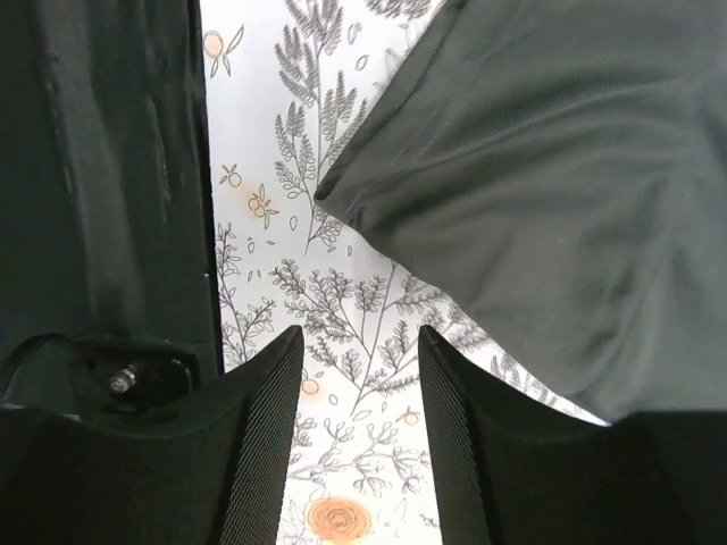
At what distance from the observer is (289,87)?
0.573 ft

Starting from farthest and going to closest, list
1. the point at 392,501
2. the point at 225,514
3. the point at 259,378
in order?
the point at 392,501 → the point at 259,378 → the point at 225,514

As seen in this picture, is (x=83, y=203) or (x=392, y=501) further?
(x=392, y=501)

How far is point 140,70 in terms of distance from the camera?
0.582 ft

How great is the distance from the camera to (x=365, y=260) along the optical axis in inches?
7.85

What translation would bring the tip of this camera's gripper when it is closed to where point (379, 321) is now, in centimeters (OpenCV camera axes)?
(0.9, 0.2, 6.1)

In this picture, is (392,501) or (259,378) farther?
(392,501)

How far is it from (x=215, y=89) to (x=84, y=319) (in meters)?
0.139

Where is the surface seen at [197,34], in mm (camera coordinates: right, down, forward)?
(-64, -94, 170)

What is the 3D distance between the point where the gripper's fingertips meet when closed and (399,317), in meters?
0.062

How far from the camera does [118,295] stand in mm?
221

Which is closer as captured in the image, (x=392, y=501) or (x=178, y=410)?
(x=178, y=410)

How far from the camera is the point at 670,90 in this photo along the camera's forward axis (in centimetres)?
16.0

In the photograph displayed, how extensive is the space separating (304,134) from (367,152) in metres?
0.026

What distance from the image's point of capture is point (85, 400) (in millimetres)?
248

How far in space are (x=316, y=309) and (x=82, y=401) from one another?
15.1 cm

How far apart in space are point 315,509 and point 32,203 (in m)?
0.221

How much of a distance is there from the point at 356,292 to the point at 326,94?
0.280ft

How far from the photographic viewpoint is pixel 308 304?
8.31 inches

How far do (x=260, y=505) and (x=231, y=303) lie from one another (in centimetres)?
13.6

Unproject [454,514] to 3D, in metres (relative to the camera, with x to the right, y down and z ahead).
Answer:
(0.019, 0.050, 0.093)

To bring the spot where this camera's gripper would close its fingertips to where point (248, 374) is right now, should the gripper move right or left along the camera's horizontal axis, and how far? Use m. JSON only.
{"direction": "left", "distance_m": 0.025}

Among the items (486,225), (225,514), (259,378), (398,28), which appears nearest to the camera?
(225,514)

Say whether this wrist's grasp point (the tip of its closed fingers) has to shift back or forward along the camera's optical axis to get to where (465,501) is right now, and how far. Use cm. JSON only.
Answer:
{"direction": "back", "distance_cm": 6.7}

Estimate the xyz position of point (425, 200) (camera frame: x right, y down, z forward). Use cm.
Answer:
(2.6, -3.2, 18.6)

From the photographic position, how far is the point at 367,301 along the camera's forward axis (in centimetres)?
20.7

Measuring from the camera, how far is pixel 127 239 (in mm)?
208
